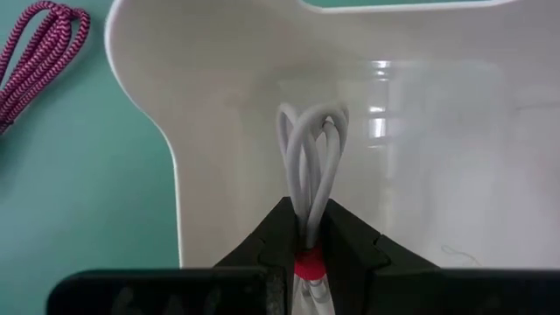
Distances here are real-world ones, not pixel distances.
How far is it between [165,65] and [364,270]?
7.2 centimetres

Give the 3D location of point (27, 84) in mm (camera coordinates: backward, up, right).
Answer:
(-145, 39, -132)

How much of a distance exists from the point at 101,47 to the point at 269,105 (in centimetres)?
9.5

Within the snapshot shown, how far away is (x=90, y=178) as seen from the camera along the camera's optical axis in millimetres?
160

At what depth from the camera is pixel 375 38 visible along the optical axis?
0.113 metres

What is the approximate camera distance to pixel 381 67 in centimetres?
12.6

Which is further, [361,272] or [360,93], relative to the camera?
[360,93]

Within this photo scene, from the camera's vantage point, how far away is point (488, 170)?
0.127 metres

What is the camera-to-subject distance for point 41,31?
5.68 inches

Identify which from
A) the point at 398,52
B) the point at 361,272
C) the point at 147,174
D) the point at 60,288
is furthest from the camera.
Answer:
the point at 147,174

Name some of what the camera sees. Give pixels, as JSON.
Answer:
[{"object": "tray", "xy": [219, 114]}, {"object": "red band", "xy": [307, 262]}]

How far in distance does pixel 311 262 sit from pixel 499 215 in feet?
0.321

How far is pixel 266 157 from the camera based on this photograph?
0.139 metres

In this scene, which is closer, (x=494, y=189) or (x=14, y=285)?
(x=494, y=189)

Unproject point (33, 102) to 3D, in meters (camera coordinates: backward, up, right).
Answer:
(-0.157, 0.032, -0.139)

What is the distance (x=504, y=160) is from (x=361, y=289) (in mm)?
104

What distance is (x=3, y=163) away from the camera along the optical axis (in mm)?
166

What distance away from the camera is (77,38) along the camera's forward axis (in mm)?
139
